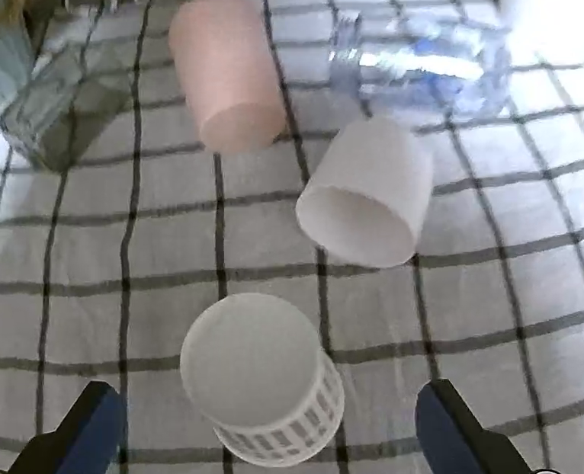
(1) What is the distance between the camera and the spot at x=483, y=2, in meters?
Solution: 0.403 meters
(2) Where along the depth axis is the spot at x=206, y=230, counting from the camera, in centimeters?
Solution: 29.3 centimeters
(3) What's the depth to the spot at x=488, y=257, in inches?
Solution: 10.7 inches
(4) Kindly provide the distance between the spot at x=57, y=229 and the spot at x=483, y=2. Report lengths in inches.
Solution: 17.2 inches
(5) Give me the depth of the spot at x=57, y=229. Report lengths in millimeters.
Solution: 301 millimeters
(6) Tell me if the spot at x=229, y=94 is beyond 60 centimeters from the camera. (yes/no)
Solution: no
